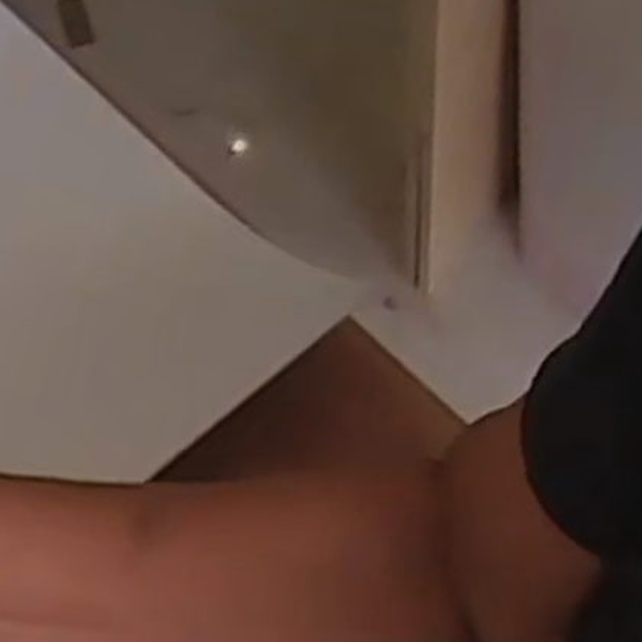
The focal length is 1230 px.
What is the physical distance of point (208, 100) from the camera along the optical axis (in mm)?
2079

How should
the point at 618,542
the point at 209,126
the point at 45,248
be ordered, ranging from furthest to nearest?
1. the point at 209,126
2. the point at 45,248
3. the point at 618,542

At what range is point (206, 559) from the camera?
0.399m

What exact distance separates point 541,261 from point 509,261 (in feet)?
0.172

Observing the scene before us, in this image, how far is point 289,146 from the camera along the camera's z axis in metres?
2.155

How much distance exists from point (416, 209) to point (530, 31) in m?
0.347

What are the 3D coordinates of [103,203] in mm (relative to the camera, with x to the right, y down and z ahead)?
(-177, -97, 1017)

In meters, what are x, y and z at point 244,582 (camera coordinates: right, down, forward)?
(-0.024, 0.082, 0.398)

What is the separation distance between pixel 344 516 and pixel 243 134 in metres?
1.763

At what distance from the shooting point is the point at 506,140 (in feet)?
5.398

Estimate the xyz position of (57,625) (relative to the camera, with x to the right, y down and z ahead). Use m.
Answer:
(-0.078, 0.091, 0.385)

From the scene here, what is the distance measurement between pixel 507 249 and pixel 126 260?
88.5 cm

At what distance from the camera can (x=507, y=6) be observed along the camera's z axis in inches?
55.45

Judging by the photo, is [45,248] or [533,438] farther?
[45,248]

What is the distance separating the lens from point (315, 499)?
41.8 cm

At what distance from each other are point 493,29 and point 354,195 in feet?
2.537

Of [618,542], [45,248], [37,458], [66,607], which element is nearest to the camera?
[618,542]

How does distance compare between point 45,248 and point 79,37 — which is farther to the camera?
point 79,37

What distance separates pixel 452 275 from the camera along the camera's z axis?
6.065 ft

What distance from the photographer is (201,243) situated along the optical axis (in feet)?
3.540

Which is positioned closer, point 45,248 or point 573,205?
point 45,248

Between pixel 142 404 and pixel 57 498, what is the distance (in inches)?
30.84

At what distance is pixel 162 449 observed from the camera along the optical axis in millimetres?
1215
